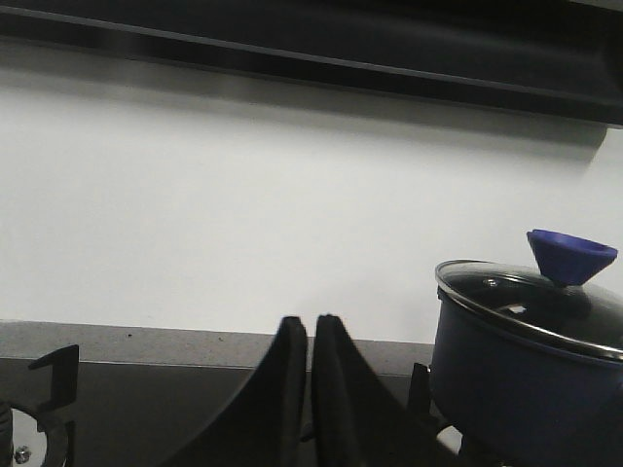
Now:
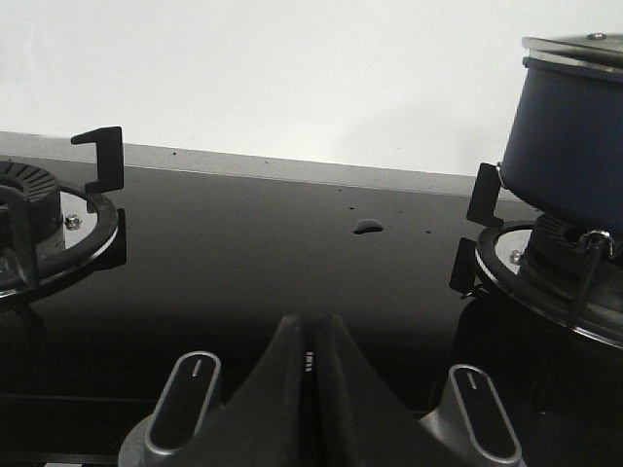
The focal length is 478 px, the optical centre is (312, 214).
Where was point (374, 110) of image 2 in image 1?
[322, 285]
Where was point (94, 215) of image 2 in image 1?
[44, 439]
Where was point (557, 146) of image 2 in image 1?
[468, 381]
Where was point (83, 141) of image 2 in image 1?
[40, 365]
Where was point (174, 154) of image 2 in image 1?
[130, 335]
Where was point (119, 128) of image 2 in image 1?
[75, 348]
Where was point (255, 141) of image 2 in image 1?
[210, 317]
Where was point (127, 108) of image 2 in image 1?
[87, 291]
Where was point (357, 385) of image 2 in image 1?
on the gripper
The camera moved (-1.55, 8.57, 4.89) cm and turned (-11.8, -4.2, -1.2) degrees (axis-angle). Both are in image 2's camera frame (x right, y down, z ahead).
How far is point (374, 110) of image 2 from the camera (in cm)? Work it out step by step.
Match in image 1: (322, 285)
Lens distortion: small
With the camera's turn undone = (322, 285) rotated by (11.8, 4.2, 1.2) degrees = (357, 187)
Parallax in y = 187 - 110 = 77 px
Pixels from centre = 187 - 214 = -27 px
Depth = (focal length * move down - pixels from centre * move ahead) / parallax = (478 * 8.57 - (-27) * 4.89) / 77 = (4096.46 - (-132.03)) / 77 = 4228.49 / 77 = 54.9 cm
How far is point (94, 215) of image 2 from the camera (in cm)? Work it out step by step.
Match in image 1: (44, 439)
Lens distortion: small
With the camera's turn undone = (44, 439) rotated by (11.8, 4.2, 1.2) degrees = (101, 318)
Parallax in y = 318 - 215 = 103 px
Pixels from centre = 318 - 214 = 104 px
Depth = (focal length * move down - pixels from centre * move ahead) / parallax = (478 * 8.57 - 104 * 4.89) / 103 = (4096.46 - 508.56) / 103 = 3587.9 / 103 = 34.8 cm
